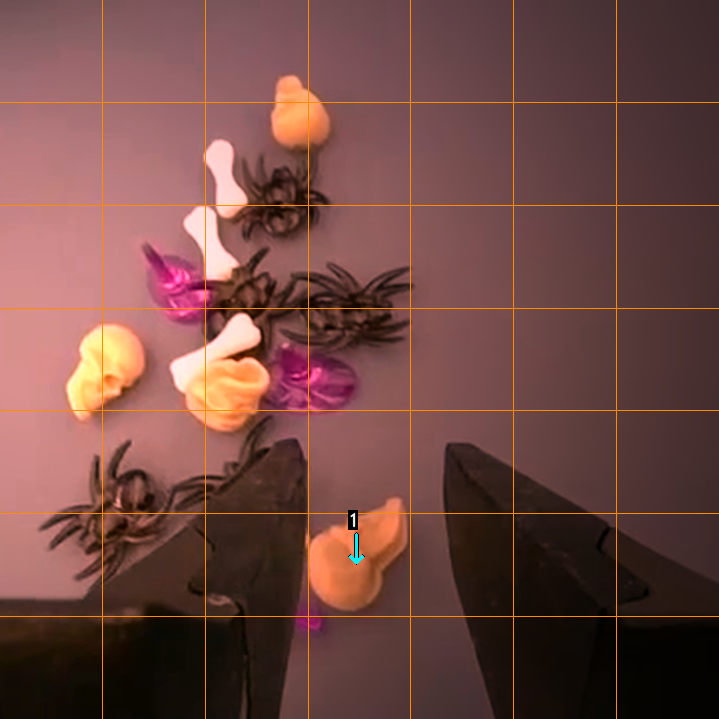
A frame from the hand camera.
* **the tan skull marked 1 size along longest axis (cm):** 2.2
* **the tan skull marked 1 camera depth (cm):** 12.4
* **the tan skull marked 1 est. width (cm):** 1.5
